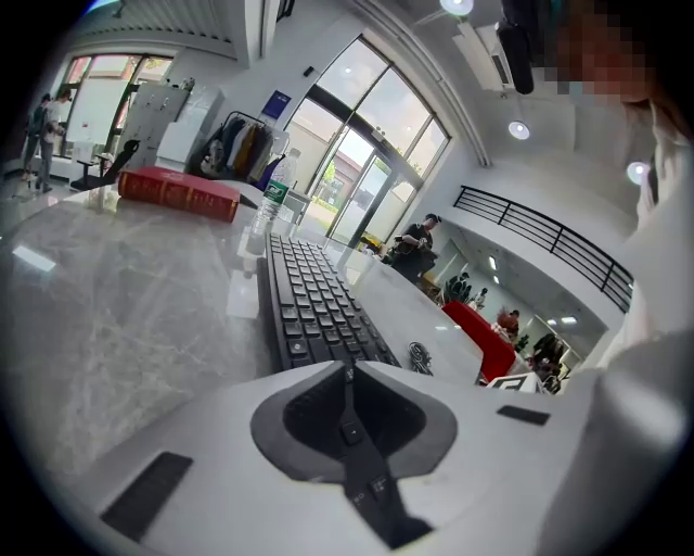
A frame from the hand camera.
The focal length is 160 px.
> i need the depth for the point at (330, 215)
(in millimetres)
3552 millimetres or so.
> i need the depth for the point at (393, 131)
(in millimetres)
2944 millimetres or so.
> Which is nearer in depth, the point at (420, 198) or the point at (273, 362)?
Should be the point at (273, 362).
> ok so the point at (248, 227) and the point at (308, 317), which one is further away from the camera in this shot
The point at (248, 227), I'd say.
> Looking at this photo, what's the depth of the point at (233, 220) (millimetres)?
Depth: 324 millimetres.
